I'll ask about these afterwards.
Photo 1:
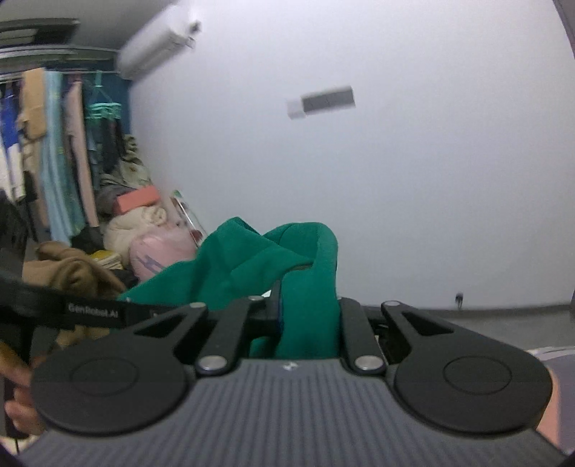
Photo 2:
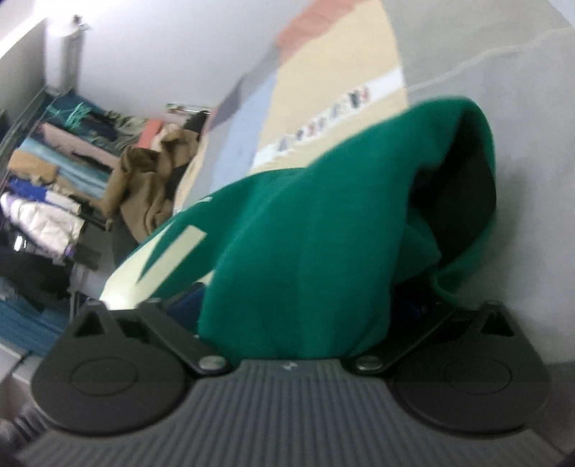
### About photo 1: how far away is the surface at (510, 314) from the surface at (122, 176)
~8.7 ft

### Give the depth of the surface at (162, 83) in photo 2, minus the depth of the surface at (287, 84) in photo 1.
1.4 ft

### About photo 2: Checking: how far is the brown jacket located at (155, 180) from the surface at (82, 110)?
~5.2 ft

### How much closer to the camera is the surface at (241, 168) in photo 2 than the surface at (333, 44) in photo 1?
2.3 ft

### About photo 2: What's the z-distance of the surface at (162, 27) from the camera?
~4.0 ft

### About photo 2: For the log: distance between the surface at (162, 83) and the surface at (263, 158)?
~6.3 ft

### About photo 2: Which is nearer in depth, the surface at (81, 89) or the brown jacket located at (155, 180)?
the brown jacket located at (155, 180)

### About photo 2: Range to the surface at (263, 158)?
~1.1 ft

